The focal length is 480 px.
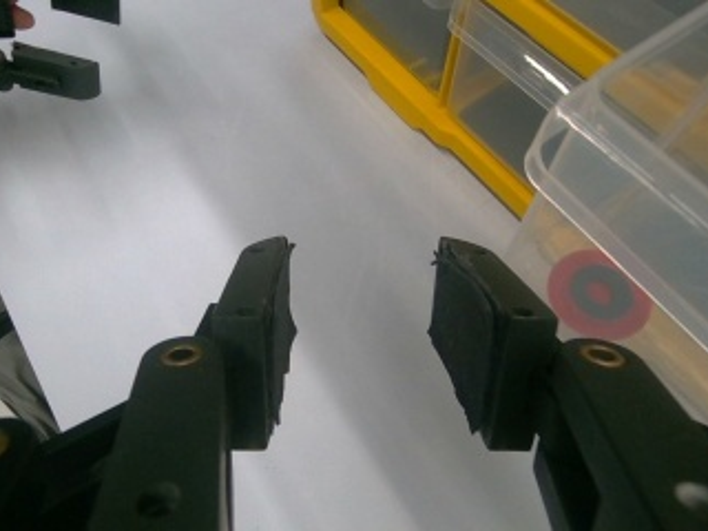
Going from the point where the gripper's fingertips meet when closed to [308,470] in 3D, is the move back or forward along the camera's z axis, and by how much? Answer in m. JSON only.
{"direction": "forward", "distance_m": 0.128}

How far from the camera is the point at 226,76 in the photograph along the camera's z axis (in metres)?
0.356

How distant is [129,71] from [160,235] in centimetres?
15.2

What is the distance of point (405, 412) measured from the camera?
0.254 m

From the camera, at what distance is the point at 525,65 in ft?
0.729

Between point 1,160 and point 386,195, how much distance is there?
10.64 inches

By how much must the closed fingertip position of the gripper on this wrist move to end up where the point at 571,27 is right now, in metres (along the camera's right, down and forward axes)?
(0.088, -0.105, 0.091)

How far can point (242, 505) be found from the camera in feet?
0.765

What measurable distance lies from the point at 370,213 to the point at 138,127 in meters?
0.180

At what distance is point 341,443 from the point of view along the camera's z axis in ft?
0.810

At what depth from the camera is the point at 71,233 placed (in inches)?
11.70

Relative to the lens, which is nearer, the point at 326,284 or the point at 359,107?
the point at 326,284

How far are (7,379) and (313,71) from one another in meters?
0.335

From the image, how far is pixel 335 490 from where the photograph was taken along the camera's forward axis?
0.238 meters

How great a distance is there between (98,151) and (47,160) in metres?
0.036

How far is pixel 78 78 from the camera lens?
0.808ft

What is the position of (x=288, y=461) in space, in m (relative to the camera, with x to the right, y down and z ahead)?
(-0.033, 0.100, 0.243)

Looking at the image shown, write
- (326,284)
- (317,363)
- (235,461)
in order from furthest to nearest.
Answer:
(326,284), (317,363), (235,461)

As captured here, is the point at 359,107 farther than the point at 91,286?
Yes

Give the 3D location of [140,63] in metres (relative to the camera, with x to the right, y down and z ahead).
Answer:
(-0.166, -0.157, 0.362)

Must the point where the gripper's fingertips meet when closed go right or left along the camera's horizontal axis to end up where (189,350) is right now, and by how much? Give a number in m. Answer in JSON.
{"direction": "left", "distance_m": 0.027}

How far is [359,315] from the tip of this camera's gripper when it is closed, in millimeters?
166

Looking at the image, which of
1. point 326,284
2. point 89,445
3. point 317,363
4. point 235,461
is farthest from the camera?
point 326,284

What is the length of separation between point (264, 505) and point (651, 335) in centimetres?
20.6

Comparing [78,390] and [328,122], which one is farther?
[328,122]

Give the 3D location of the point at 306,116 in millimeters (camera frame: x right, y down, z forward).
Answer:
(-34, -106, 340)

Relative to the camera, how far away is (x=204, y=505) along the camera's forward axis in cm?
4.7
